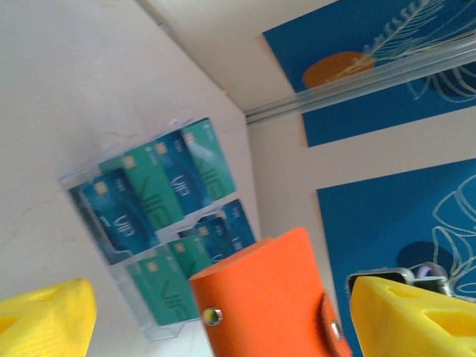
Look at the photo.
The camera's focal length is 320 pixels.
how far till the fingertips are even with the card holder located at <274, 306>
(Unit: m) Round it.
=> Roughly 0.03 m ahead of the tips.
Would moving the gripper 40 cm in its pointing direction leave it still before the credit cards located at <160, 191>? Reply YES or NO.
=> NO
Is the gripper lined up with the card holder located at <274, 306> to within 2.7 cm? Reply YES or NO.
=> NO
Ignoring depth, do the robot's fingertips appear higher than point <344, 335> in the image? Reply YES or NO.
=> YES.
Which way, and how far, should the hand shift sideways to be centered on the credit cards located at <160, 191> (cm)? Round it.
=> Probably 6 cm to the left.
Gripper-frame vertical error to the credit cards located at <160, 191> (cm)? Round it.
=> Move the gripper 8 cm down.
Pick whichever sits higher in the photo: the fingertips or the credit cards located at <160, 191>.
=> The credit cards located at <160, 191> is higher in the photo.
